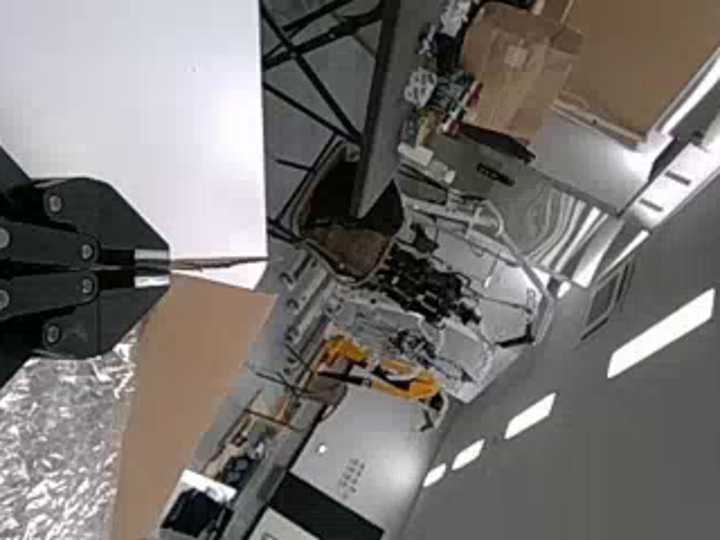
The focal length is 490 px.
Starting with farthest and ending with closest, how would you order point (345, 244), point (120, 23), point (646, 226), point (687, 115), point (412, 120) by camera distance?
1. point (646, 226)
2. point (687, 115)
3. point (345, 244)
4. point (412, 120)
5. point (120, 23)

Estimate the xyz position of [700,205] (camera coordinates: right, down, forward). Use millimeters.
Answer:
(2971, -560, 4171)

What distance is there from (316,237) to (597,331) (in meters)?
3.924

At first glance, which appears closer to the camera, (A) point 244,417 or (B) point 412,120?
(B) point 412,120

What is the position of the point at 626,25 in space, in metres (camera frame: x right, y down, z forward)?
(1.525, -1.399, 2.736)

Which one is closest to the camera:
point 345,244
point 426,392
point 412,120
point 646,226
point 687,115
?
point 412,120

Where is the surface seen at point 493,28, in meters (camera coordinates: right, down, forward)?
(0.402, -0.727, 1.445)

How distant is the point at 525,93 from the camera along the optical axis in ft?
5.101

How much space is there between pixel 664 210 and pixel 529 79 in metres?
3.079

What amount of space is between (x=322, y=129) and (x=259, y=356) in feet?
6.849

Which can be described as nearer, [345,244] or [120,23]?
[120,23]

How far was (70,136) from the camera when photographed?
1.055 feet

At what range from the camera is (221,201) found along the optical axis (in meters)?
0.538

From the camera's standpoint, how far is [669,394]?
125.71 inches

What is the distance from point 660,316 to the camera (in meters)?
3.863

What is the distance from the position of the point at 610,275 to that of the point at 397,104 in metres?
4.907

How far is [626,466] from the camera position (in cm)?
322.9

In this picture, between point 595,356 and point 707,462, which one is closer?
point 707,462

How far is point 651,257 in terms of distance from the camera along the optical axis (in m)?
4.645

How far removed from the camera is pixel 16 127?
284mm

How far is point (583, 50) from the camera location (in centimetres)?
296.3

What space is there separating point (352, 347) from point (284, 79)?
496.0cm

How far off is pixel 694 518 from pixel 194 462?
3461 millimetres
